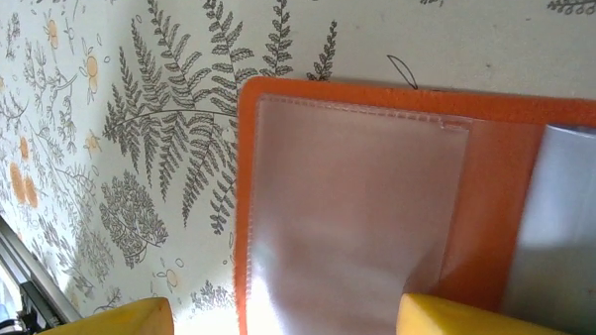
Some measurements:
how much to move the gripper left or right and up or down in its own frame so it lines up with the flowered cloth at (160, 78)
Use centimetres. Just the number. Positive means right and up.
-5.3, 3.6
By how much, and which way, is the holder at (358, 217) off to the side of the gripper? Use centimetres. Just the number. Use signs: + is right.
2.0
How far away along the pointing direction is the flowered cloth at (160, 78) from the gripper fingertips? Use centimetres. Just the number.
9.8
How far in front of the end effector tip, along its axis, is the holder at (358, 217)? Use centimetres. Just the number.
1.9
